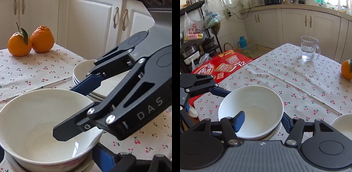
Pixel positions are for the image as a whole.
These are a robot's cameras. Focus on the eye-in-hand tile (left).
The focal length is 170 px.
Please tell me the depth of the spot at pixel (80, 97) as seen from the camera.
A) 9.5 cm
B) 18.9 cm
C) 2.4 cm
D) 4.8 cm
B
nearer the camera? the spot at pixel (132, 47) or the spot at pixel (3, 43)
A) the spot at pixel (3, 43)
B) the spot at pixel (132, 47)
B
Guess how far the spot at pixel (102, 53) is from the lens.
A) 217.8 cm
B) 65.1 cm
C) 398.3 cm
D) 119.1 cm
D
The spot at pixel (141, 46) — depth?
A) 9.0 cm
B) 16.3 cm
B
Need to know the nearer one: the spot at pixel (59, 121) or the spot at pixel (151, 39).
A) the spot at pixel (151, 39)
B) the spot at pixel (59, 121)
A
